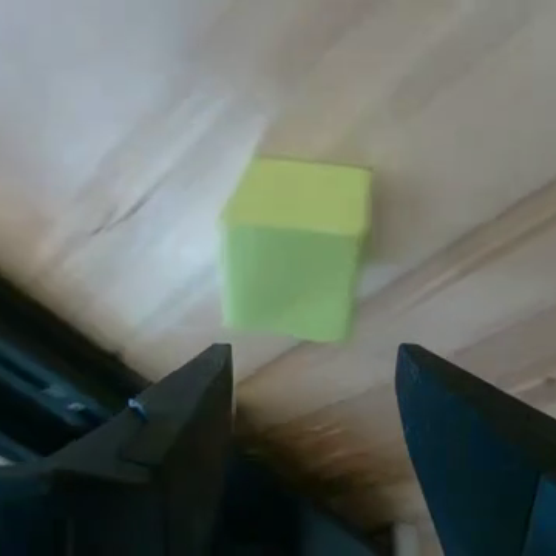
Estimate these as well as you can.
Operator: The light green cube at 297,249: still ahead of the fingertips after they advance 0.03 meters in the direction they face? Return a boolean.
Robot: false
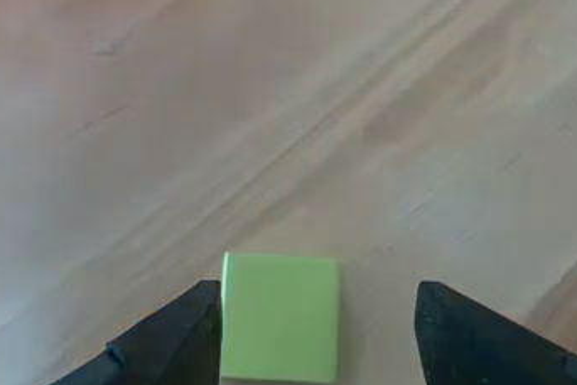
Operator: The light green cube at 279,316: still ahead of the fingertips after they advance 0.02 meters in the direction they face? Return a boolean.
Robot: true
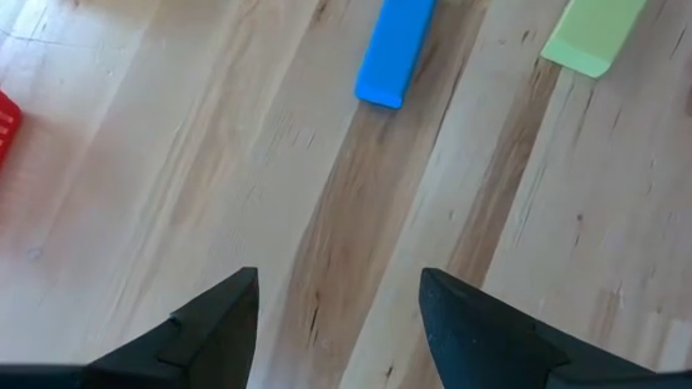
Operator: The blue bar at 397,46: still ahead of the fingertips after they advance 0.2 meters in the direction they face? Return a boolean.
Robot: false
